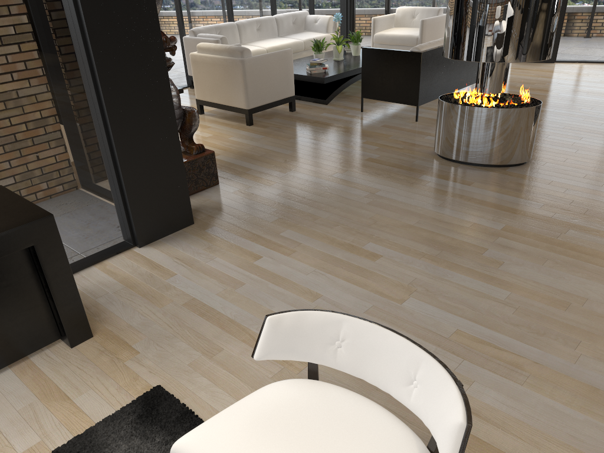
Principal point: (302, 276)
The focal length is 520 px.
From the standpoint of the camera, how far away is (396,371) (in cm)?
167

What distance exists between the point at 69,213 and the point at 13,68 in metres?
0.89

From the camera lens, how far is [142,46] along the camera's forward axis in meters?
3.23

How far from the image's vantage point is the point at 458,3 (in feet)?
13.9

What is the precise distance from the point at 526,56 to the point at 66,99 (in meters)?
3.46

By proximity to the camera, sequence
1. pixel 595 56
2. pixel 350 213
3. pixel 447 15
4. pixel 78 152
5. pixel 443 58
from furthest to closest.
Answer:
pixel 595 56, pixel 443 58, pixel 447 15, pixel 350 213, pixel 78 152

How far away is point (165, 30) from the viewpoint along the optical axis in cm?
766

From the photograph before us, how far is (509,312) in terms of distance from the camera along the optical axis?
2.87 metres

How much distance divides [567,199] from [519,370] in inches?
85.7

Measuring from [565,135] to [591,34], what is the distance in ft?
13.6

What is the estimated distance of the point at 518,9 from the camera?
4016 mm

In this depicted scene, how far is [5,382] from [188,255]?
1396 millimetres

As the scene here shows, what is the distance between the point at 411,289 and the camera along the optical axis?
311cm

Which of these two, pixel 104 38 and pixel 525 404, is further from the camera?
pixel 104 38

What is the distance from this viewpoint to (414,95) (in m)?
5.91

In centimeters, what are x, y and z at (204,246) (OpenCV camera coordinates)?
(-69, -21, 368)

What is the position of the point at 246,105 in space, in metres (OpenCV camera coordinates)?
(-0.65, -1.99, 6.09)

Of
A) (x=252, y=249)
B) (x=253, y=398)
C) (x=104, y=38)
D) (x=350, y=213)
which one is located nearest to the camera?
(x=253, y=398)

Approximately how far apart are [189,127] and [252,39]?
15.7ft

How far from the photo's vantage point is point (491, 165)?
4.72 meters

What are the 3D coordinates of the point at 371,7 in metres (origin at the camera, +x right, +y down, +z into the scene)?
(1.36, -5.27, 10.22)

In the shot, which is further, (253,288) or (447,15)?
(447,15)

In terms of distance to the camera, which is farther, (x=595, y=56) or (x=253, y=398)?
(x=595, y=56)
